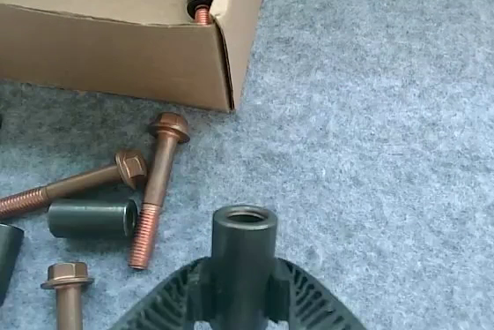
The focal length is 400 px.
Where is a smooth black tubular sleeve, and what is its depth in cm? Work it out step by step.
Location: (241, 262)
Edge pixels: (205, 267), (270, 276)
Size in the image = √((270 - 205)² + (276 - 267)²) = 66 px
Physical size ≈ 2.0 cm
Depth = focal length · physical size / size in the image = 400 · 2.0 / 66 = 12.1 cm
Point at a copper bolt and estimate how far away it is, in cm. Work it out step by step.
Location: (169, 129)
Edge pixels: (150, 256), (172, 113)
Size in the image = √((172 - 150)² + (256 - 113)²) = 145 px
Physical size ≈ 6.9 cm
Depth = focal length · physical size / size in the image = 400 · 6.9 / 145 = 19.0 cm
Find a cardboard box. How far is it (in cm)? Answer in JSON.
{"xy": [120, 39], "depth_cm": 15.8}
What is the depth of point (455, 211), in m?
0.194
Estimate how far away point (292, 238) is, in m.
0.189
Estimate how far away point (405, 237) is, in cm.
19.0
